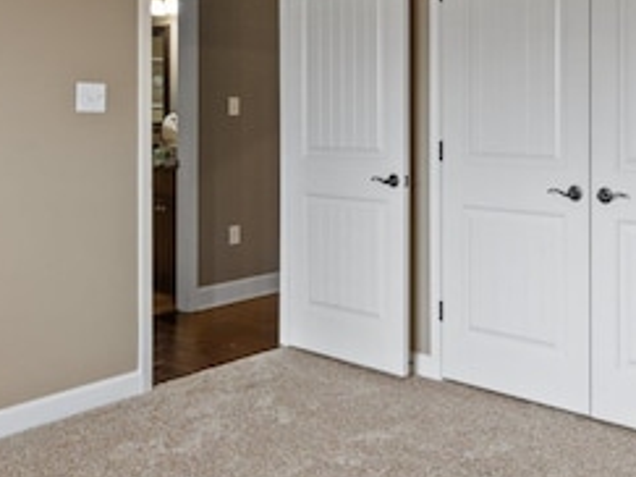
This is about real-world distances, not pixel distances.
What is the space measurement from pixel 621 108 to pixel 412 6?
1.16 m

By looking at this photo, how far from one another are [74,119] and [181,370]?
134cm

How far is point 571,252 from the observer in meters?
3.09

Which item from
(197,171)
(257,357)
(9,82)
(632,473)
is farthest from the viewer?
(197,171)

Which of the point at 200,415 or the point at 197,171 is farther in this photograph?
the point at 197,171

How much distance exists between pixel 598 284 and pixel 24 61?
234cm

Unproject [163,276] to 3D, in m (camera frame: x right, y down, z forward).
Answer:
(-0.99, 0.22, 5.78)

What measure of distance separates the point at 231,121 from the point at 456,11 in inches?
89.0

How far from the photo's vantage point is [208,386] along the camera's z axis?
3.79 m

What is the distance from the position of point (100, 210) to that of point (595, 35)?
2122mm

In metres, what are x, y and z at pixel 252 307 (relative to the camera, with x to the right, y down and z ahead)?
(-0.37, 0.41, 5.31)

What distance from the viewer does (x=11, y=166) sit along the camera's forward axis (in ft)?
10.7

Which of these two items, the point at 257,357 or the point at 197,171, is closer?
the point at 257,357

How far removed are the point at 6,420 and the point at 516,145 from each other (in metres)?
2.20

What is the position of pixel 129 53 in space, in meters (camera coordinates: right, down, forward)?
(-0.77, -0.79, 3.50)

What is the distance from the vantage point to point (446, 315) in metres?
3.63

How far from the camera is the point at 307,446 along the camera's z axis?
3068 millimetres

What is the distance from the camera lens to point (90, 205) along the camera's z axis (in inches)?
138

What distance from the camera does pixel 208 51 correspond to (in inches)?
204

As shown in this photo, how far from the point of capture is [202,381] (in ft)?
12.7

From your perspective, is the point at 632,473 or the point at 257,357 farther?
the point at 257,357

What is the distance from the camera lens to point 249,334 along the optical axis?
15.4ft

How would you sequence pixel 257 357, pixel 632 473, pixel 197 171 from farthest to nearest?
pixel 197 171
pixel 257 357
pixel 632 473
